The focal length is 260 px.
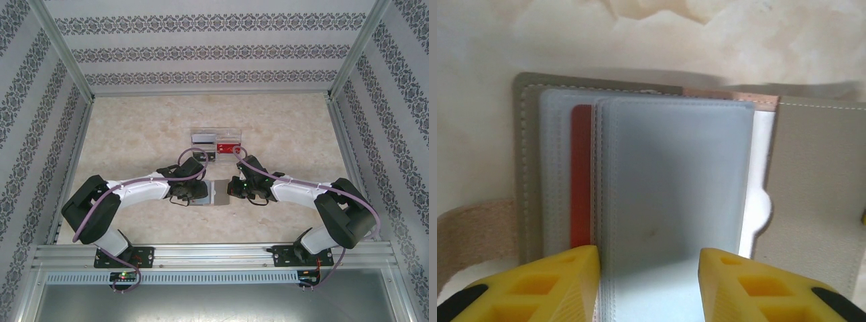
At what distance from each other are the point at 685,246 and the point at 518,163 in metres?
0.067

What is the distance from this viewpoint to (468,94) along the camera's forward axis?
0.080m

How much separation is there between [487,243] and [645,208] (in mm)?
56

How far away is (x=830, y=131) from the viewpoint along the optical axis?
0.118 m

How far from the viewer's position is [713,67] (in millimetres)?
105

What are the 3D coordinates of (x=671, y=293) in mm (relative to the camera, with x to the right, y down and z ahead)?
(10, 51, 102)

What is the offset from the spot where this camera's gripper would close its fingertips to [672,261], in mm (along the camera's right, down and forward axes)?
(9, 3, 6)

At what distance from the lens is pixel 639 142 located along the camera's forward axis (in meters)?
0.087

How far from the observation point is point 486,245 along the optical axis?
9.1 cm

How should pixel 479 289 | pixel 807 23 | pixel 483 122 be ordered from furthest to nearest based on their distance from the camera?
pixel 807 23
pixel 483 122
pixel 479 289

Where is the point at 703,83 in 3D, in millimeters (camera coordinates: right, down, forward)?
(23, -32, 105)

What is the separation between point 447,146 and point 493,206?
24 mm

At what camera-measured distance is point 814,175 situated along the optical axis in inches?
4.77

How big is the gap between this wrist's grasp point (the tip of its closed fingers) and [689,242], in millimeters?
17

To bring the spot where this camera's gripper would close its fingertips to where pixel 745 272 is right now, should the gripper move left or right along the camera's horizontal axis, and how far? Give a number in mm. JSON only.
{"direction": "right", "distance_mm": 26}

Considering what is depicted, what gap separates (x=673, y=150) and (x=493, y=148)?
6.0cm

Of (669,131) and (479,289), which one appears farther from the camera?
(669,131)

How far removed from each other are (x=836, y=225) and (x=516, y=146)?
0.496 ft

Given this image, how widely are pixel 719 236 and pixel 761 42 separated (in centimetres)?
8.3

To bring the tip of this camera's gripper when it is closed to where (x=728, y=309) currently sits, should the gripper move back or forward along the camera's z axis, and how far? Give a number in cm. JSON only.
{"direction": "back", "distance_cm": 3.0}

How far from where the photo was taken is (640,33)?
0.093 metres

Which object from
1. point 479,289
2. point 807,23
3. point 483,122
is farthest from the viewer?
point 807,23

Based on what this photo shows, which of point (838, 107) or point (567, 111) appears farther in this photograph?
point (838, 107)

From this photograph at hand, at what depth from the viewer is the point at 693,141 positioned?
0.093m

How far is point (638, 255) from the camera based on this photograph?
0.310 ft

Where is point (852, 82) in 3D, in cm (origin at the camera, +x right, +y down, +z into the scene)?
(10.4, -4.1, 13.2)

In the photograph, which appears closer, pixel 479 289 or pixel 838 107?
pixel 479 289
